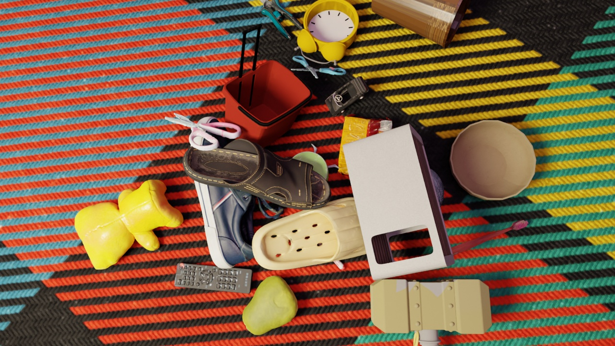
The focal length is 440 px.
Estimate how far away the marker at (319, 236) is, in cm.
84.7
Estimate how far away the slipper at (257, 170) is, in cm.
77.2
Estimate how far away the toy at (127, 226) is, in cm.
85.0
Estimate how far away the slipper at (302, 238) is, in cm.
78.9
